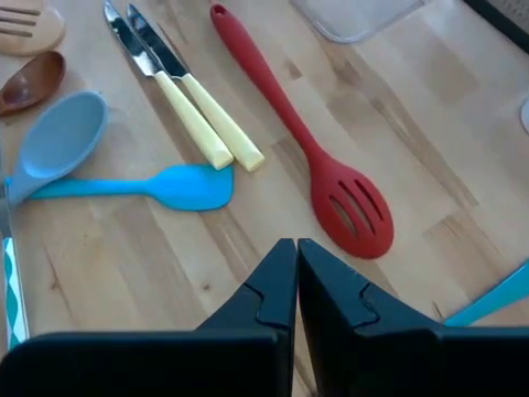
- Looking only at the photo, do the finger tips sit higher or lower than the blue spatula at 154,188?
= lower
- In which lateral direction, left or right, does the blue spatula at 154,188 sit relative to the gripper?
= left
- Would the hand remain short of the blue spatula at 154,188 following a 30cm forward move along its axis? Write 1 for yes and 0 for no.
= 0
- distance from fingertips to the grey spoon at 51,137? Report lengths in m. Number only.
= 0.270
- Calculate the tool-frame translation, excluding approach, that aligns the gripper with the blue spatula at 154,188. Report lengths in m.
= 0.104 to the left, 0.041 down
